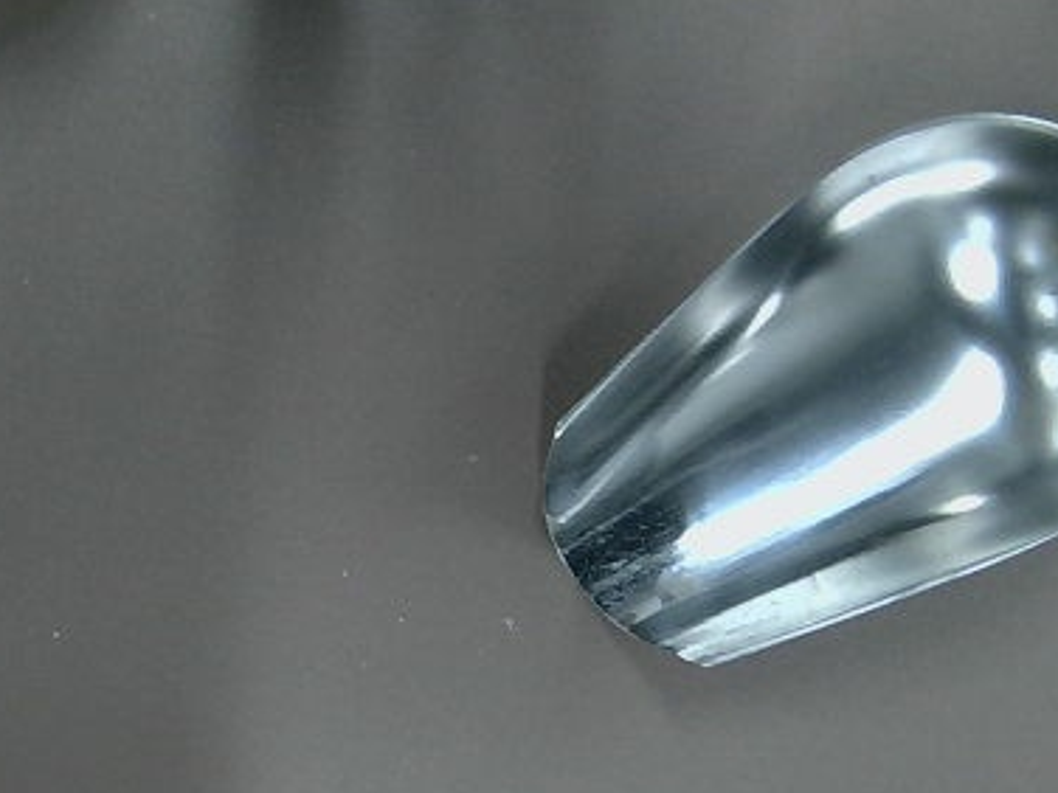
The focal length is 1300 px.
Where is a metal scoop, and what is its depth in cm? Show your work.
Location: (932, 372)
Edge pixels: (843, 167), (1009, 555)
Size in the image = sqrt((1009 - 843)**2 + (555 - 167)**2) = 422 px
Physical size ~ 9.8 cm
Distance from the camera = focal length * physical size / size in the image = 1300 * 9.8 / 422 = 30.2 cm
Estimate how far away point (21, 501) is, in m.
0.33
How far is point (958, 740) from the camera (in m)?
0.33
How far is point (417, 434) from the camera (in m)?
0.33
